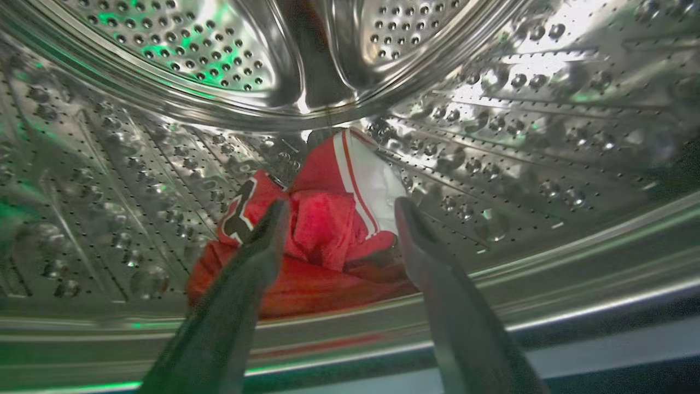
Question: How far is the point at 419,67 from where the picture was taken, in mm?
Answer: 317 millimeters

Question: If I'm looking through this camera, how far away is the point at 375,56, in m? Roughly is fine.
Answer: 0.31 meters

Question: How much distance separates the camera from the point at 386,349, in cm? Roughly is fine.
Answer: 13 centimeters

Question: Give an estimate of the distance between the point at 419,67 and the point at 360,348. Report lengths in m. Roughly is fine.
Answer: 0.30 meters

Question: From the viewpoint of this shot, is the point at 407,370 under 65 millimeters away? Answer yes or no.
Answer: no

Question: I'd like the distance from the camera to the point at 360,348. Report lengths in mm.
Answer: 131 millimeters

